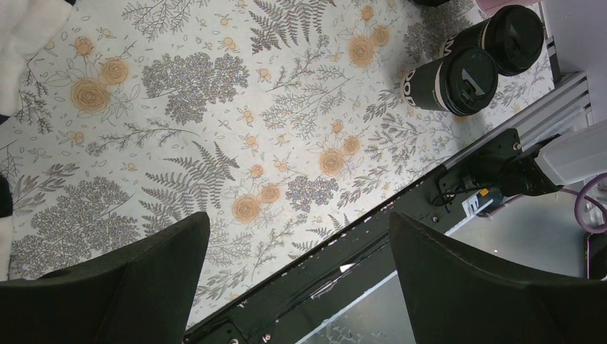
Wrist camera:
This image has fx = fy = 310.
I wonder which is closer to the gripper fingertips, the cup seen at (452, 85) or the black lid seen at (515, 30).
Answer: The cup
